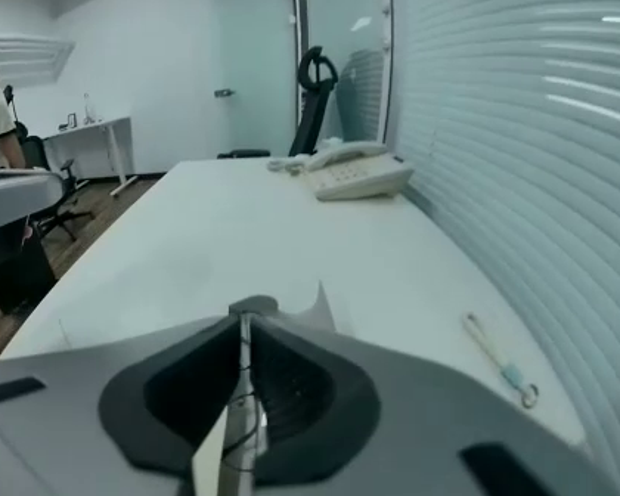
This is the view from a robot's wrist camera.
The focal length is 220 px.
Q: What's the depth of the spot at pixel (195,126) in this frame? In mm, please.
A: 2157 mm
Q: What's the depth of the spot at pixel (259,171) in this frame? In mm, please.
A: 575 mm
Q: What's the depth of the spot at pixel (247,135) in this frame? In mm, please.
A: 2342 mm
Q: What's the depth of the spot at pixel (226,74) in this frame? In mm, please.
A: 1886 mm
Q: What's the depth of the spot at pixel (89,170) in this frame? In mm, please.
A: 2041 mm
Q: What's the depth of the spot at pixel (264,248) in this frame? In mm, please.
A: 318 mm
